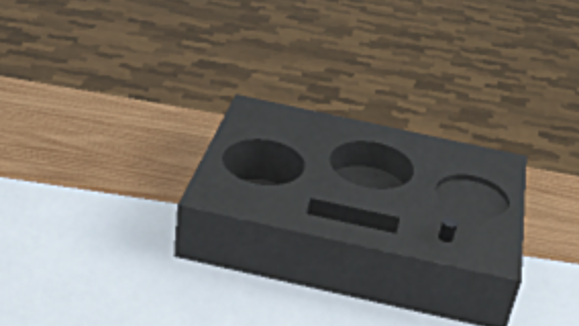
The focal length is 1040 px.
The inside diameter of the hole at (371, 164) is 0.052 m.
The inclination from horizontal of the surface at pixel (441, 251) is 2°.
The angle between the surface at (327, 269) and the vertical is 0°.
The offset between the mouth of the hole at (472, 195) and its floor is 0.004 m.
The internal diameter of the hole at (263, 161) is 0.049 m.
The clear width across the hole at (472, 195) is 0.044 m.
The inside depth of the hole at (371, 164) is 0.019 m.
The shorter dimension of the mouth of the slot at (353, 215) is 0.016 m.
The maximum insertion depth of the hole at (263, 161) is 0.030 m.
